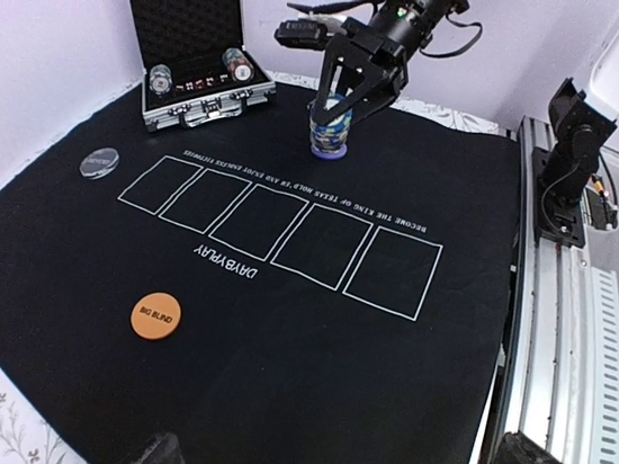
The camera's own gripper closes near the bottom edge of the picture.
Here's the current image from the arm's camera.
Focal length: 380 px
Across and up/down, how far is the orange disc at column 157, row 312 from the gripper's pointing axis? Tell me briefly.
Move the gripper 16.7 centimetres left and 9.1 centimetres down.
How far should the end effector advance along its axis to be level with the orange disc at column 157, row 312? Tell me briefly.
Approx. 21.2 centimetres.
